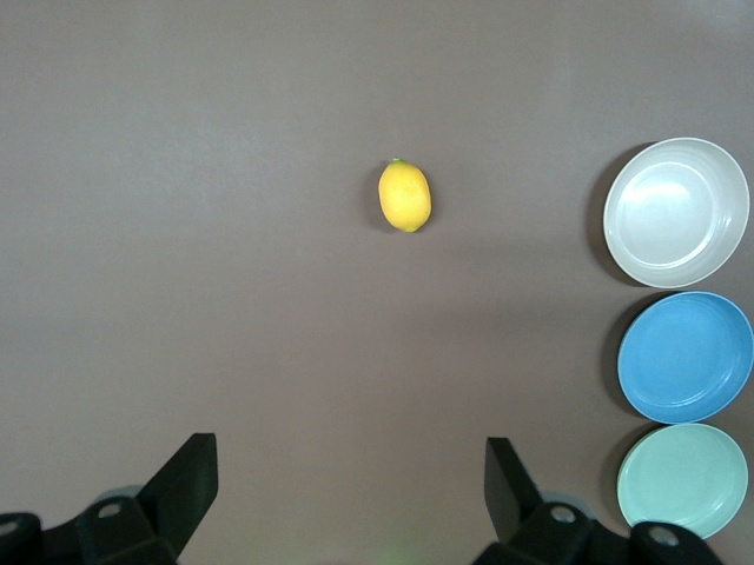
Input: What's the sideways correction so the jaws line up with the lemon? Report lengths in centimetres.
Output: right 3.8
Input: How much reach is still needed along the approach axis to get level with the lemon? Report lengths in centimetres.
Output: 39.8
Input: Robot, how far up or down in your own frame do you need to shift to line up with the lemon? Report lengths in centimetres.
Output: up 14.8
